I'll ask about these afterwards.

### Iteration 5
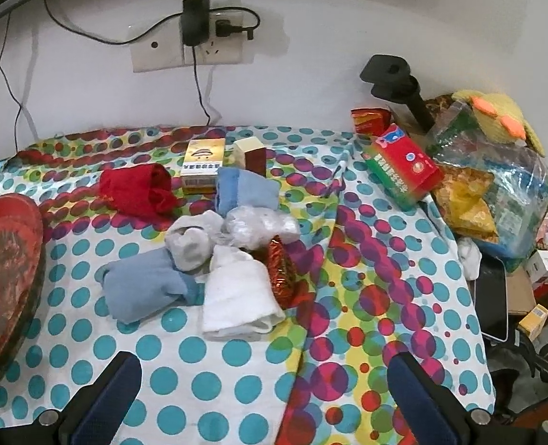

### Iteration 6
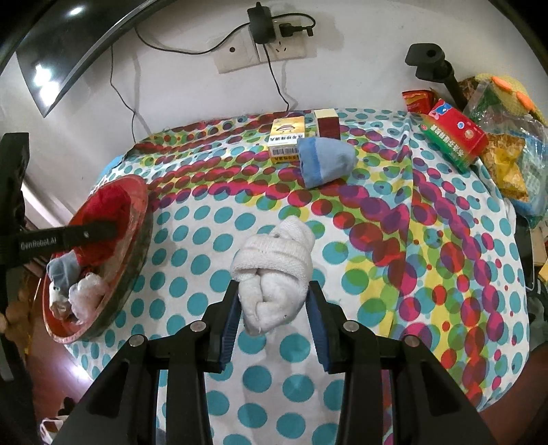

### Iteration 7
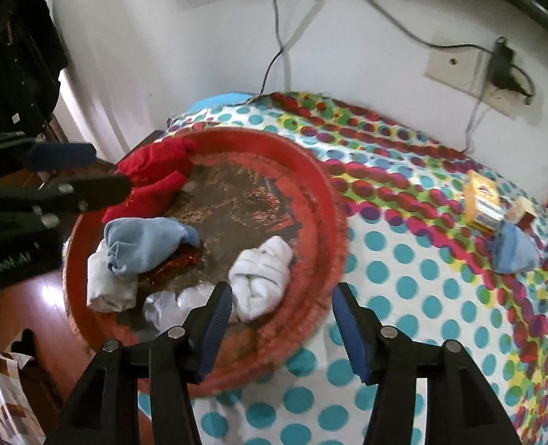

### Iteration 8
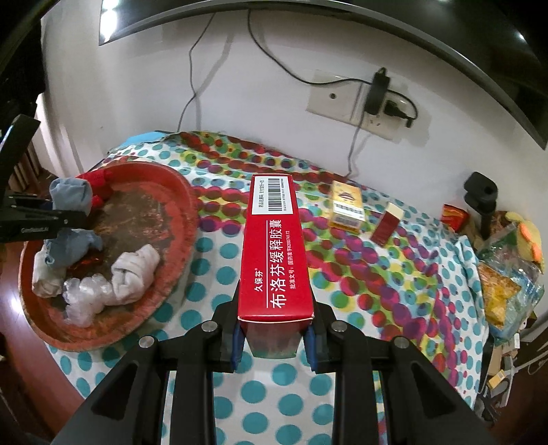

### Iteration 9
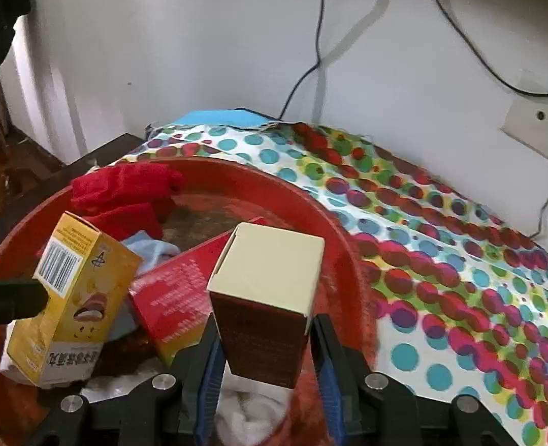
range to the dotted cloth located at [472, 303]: 10 inches.
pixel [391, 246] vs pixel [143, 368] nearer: Pixel [143, 368].
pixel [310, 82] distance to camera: 16 inches.
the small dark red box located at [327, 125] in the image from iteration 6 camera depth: 9 inches.
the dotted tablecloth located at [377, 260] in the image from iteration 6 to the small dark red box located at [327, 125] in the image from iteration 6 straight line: 7 inches.
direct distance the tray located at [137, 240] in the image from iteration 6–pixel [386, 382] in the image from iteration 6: 11 inches.
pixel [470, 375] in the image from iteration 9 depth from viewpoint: 8 inches.
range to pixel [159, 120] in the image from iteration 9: 26 inches.
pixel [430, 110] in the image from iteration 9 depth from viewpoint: 13 inches.
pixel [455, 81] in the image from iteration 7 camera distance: 9 inches.
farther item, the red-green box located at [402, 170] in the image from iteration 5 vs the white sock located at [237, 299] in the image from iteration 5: The red-green box.
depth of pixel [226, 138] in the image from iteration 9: 15 inches.
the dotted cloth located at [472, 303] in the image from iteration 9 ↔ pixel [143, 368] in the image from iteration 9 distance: 11 inches.
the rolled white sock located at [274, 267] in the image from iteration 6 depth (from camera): 4 inches.
